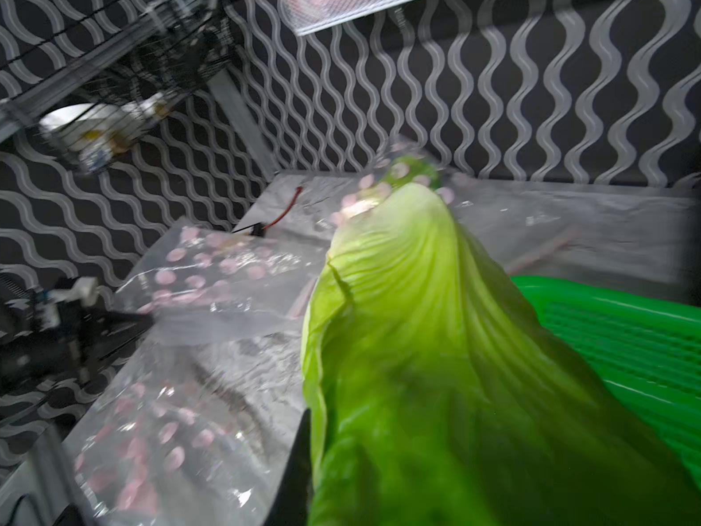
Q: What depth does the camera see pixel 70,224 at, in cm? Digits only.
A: 51
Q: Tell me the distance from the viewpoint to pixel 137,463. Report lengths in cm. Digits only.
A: 44
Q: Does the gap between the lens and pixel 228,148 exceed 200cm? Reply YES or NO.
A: NO
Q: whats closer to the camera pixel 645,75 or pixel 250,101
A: pixel 645,75
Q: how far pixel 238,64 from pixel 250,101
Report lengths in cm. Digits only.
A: 8
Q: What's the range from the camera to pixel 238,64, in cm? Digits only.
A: 64
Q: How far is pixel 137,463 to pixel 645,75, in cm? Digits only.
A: 87
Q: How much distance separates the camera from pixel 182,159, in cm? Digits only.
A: 66
